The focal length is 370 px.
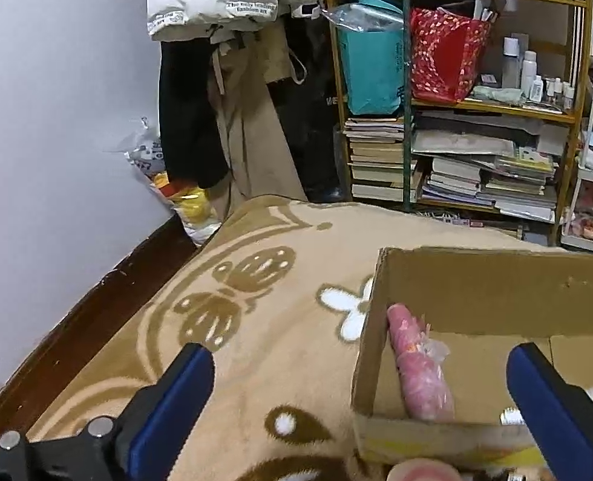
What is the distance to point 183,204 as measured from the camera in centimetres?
117.2

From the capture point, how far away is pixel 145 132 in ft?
3.59

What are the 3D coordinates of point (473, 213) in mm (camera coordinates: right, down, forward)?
(557, -89, 1087)

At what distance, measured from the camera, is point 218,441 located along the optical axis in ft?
0.97

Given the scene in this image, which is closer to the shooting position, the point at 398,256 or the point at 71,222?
the point at 398,256

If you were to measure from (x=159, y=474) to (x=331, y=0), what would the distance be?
105.2 centimetres

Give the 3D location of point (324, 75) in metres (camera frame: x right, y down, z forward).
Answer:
(0.074, -0.526, 1.112)

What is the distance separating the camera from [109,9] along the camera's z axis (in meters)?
0.88

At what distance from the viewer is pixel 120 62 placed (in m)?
0.98

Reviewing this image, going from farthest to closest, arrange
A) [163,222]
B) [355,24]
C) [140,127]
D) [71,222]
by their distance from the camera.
[163,222], [140,127], [71,222], [355,24]

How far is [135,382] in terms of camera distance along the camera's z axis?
1.253ft

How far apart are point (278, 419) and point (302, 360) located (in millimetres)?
66

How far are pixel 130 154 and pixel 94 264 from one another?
1.224 feet

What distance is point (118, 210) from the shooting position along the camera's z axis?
3.716ft

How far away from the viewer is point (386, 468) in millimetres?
254

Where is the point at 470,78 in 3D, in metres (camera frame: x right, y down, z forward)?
(0.447, -0.437, 0.848)

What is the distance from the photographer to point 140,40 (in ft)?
3.30

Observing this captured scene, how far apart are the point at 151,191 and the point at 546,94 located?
128.3cm

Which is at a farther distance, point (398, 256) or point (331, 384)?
point (331, 384)

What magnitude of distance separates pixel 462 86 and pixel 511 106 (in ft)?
0.48

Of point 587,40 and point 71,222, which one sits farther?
point 71,222

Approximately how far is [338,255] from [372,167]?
0.68m

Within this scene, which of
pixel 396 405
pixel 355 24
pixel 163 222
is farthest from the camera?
pixel 163 222
